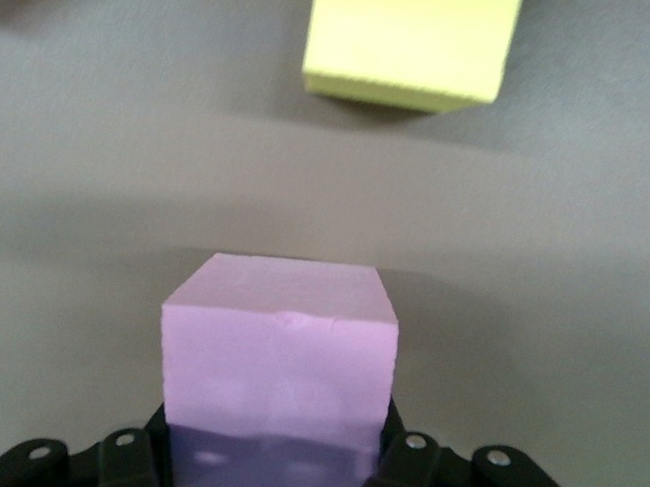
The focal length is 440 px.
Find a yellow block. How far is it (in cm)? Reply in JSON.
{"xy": [414, 37], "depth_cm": 12.6}
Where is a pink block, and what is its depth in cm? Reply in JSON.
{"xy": [279, 344], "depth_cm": 11.3}
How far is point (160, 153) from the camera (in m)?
0.193
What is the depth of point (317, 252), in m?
0.202
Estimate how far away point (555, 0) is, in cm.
17.3
